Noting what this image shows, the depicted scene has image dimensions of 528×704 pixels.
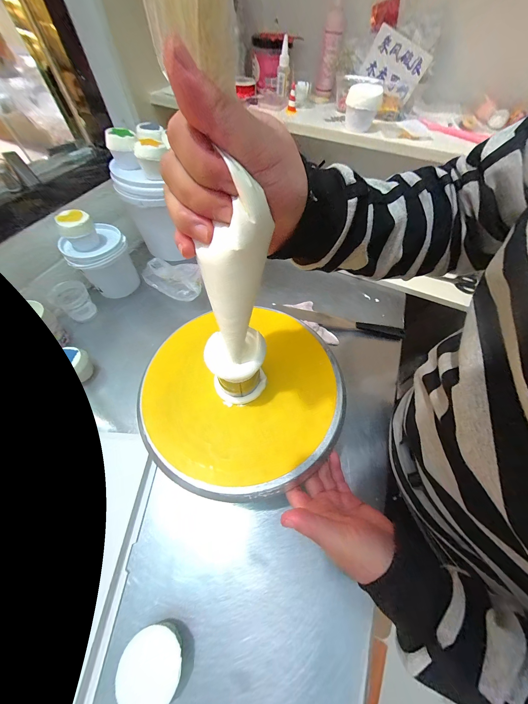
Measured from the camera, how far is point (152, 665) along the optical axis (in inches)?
9.86

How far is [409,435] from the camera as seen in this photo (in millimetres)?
294

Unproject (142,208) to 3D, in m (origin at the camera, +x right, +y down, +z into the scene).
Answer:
(-0.277, -0.327, 0.524)

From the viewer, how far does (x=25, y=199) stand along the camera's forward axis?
1.414ft

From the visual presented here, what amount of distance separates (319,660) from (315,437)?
0.896 feet

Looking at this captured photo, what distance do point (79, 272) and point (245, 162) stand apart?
1.888 ft

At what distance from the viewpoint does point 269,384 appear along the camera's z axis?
33.2 cm

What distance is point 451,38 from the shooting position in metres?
0.467

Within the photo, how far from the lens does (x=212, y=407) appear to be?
12.34 inches

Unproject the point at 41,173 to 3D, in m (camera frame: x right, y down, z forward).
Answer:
(-0.433, -0.347, 0.449)

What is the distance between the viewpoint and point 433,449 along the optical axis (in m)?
0.244

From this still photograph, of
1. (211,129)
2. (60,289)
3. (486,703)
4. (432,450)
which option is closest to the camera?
(211,129)

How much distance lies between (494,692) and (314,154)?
0.724 meters

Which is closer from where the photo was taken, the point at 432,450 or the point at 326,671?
the point at 432,450

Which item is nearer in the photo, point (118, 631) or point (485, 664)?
point (485, 664)

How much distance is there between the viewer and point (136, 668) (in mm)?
248

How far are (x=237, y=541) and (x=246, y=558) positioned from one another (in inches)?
0.96

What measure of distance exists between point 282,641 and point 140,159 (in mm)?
807

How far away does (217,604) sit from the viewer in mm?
307

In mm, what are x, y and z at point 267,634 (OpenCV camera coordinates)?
(4, 360, 294)

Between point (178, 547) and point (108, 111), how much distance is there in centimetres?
85.1

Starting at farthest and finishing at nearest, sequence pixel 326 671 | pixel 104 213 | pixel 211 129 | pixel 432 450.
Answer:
pixel 104 213, pixel 326 671, pixel 432 450, pixel 211 129

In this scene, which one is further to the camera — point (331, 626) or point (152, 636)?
point (331, 626)
